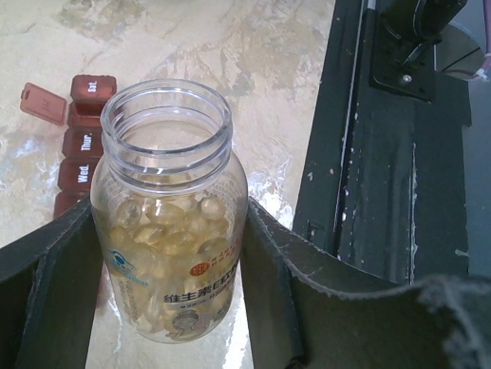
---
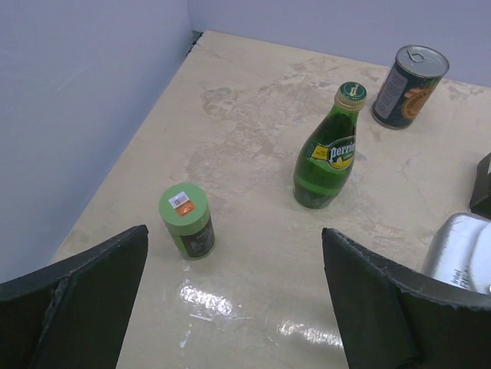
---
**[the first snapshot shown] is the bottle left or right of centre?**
Left

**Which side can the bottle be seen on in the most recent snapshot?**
Right

